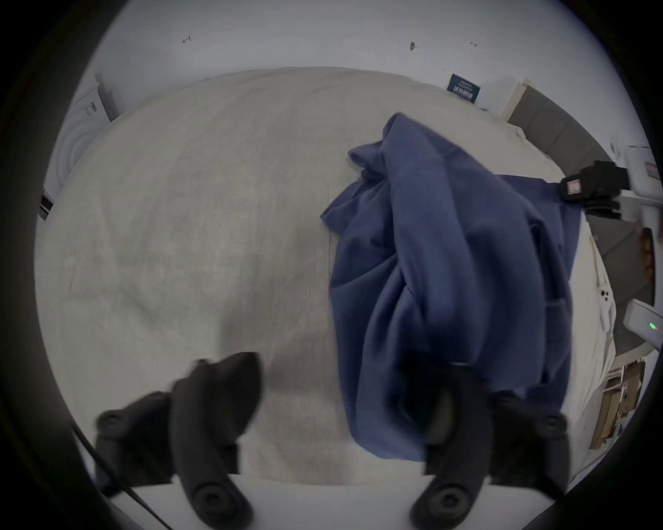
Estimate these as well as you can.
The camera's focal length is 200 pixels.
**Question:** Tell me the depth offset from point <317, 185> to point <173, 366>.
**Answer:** -2.8 inches

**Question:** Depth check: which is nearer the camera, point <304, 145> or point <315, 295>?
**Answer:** Point <315, 295>

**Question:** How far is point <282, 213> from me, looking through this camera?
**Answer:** 5.9 inches

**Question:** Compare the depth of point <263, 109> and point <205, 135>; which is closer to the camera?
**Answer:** Point <205, 135>

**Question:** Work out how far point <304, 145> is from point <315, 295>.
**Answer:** 6.6 inches

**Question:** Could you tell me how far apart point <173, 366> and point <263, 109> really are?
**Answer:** 13.5 inches

